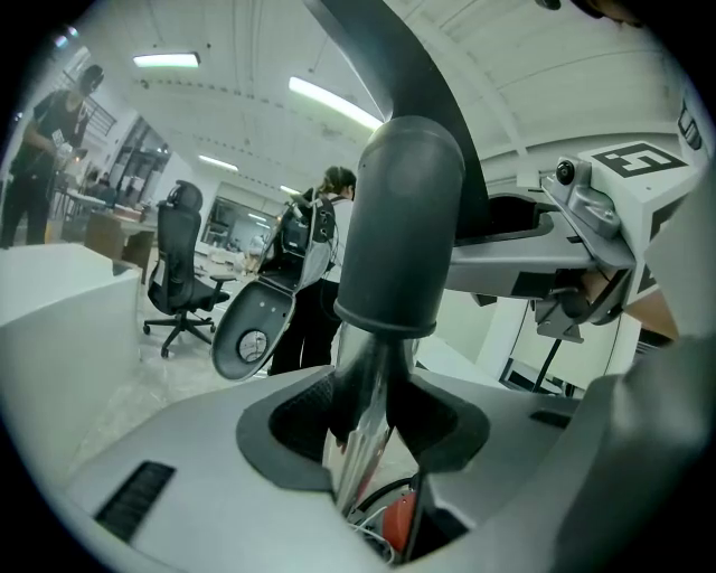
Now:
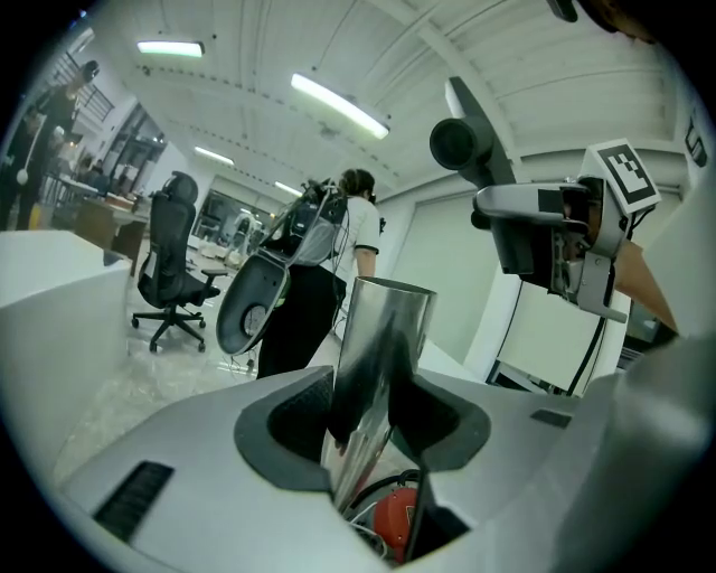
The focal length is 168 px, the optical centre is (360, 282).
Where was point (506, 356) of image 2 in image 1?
[519, 354]
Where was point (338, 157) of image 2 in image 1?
[342, 157]
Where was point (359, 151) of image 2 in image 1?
[362, 150]
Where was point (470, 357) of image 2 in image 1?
[482, 356]
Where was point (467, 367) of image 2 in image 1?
[479, 366]
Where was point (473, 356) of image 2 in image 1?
[486, 354]
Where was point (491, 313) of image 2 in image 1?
[503, 310]
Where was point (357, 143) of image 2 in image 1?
[359, 143]
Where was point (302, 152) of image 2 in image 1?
[305, 155]
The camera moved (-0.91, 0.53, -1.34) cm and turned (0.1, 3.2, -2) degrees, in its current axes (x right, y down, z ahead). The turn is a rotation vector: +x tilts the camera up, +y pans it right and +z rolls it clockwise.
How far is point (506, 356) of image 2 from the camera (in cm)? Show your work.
In image 1: (519, 354)
Lens distortion: too large to triangulate
Depth ≈ 111.9 cm
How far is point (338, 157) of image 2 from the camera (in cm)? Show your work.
In image 1: (342, 157)
Lens distortion: too large to triangulate
Depth ≈ 266.8 cm
